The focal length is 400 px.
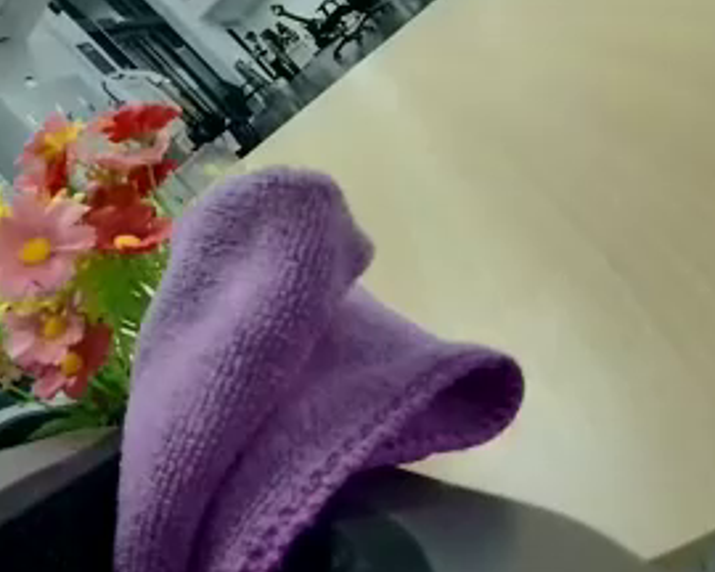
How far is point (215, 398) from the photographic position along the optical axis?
0.07 meters

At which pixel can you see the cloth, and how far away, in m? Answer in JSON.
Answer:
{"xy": [263, 353], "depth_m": 0.070}

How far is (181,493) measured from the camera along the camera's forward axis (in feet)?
0.21

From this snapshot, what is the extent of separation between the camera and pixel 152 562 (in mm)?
66

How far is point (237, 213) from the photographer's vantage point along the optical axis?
0.239 ft

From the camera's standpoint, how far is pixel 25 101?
1.52 meters

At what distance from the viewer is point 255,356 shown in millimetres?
70

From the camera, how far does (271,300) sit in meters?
0.07
